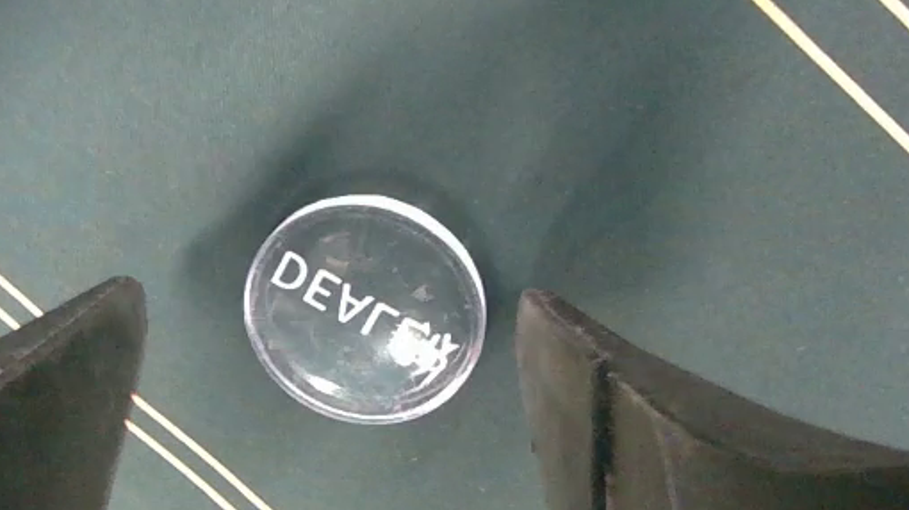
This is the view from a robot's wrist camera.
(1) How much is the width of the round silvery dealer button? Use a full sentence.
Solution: From the image, the width of the round silvery dealer button is estimated at 2.0 in.
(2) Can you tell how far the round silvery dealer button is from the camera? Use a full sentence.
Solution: Along the camera's viewing axis, the round silvery dealer button is 6.3 in out.
